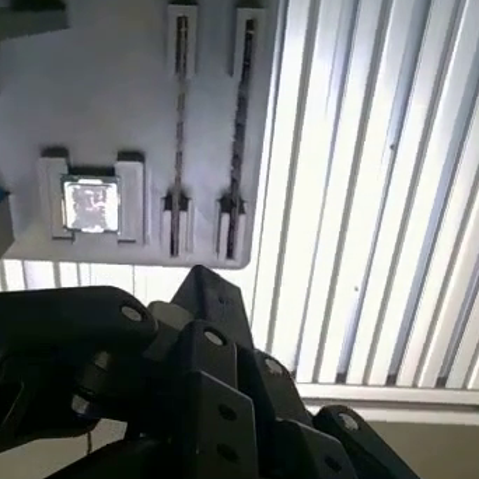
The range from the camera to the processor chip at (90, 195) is 34cm.
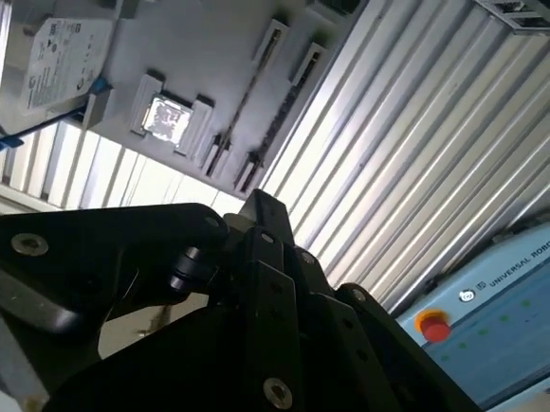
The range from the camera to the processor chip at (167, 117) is 33cm.
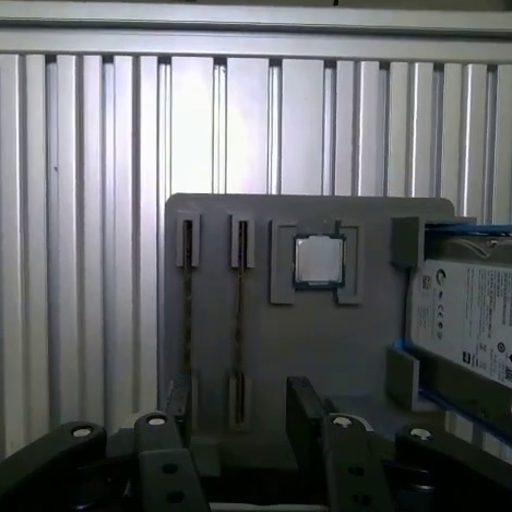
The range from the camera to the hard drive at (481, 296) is 23cm.
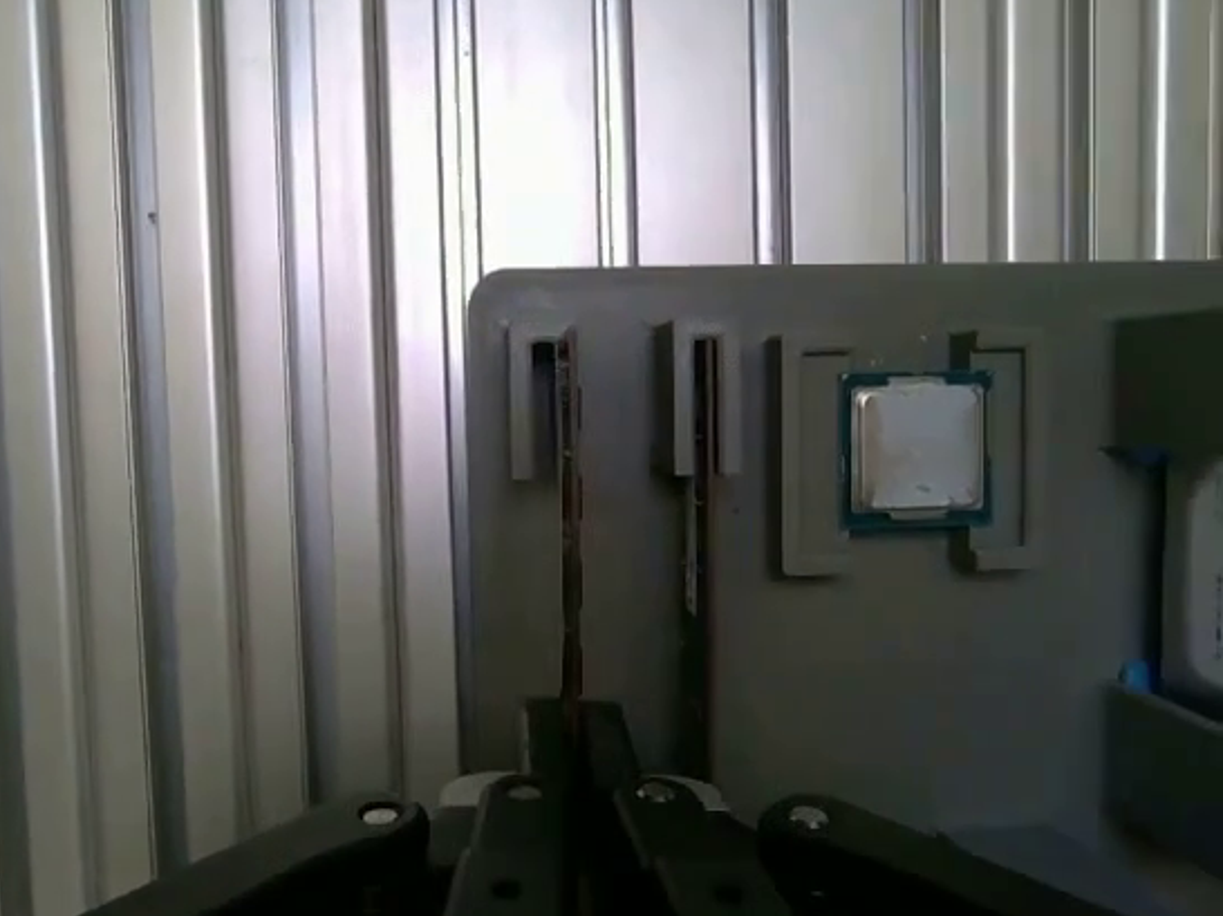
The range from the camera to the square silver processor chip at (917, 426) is 21cm.
